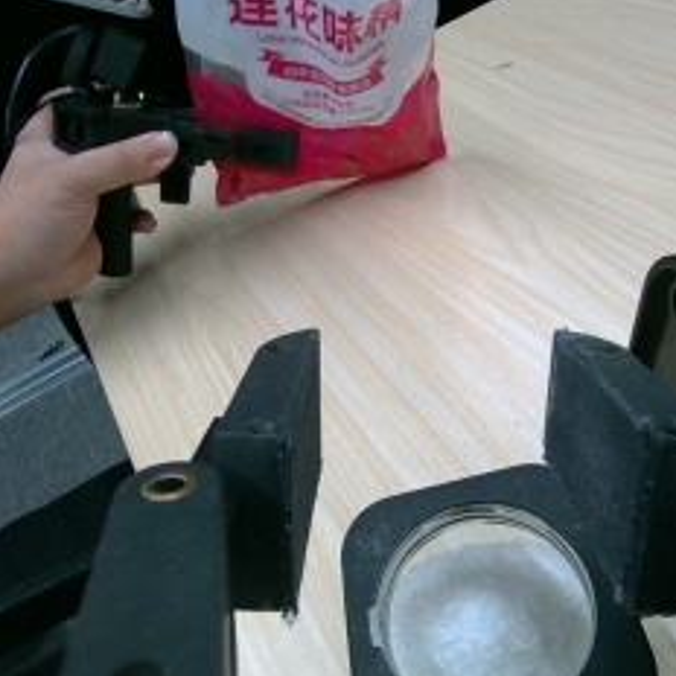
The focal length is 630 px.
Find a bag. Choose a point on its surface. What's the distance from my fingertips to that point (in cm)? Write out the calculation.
Where the fingertips would meet: at (430, 389), depth ≈ 11.2 cm
Bag: at (307, 59), depth ≈ 34.2 cm
Forward = object depth − fingertip depth = 34.2 − 11.2 = 23.0 cm
Right of the fingertips ≈ -4.8 cm
Down from the fingertips ≈ -16.2 cm
Straight-line distance = √(forward² + right² + down²) = √(23.0² + (-4.8)² + (-16.2)²) = 28.5 cm
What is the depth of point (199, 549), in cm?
6.0
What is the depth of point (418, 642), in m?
0.166
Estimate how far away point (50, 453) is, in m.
1.200
